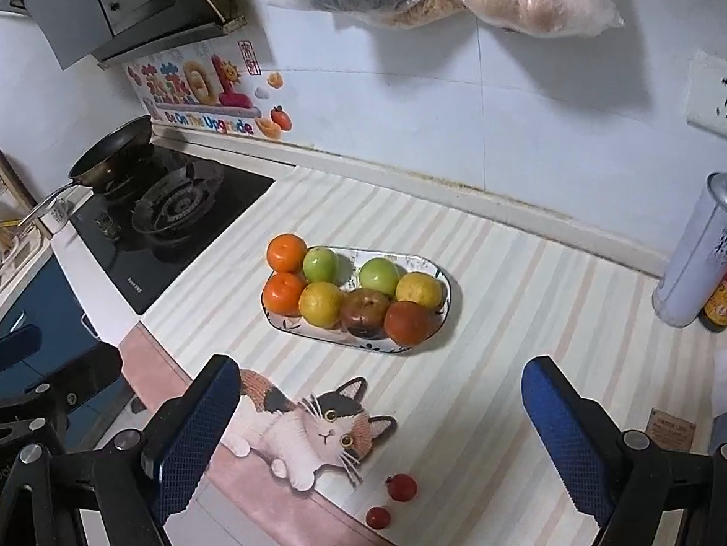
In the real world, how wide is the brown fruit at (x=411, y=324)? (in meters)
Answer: 0.056 meters
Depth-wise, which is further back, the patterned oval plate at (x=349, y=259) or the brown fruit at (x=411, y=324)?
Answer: The patterned oval plate
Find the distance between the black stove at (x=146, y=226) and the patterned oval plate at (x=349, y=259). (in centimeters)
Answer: 50.4 centimeters
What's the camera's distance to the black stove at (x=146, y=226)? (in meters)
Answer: 0.744 meters
